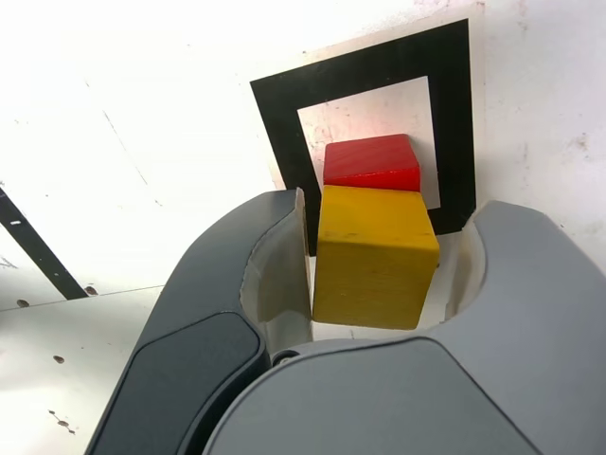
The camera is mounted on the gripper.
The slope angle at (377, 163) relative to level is 89 deg.
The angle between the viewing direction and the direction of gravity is 34 deg.
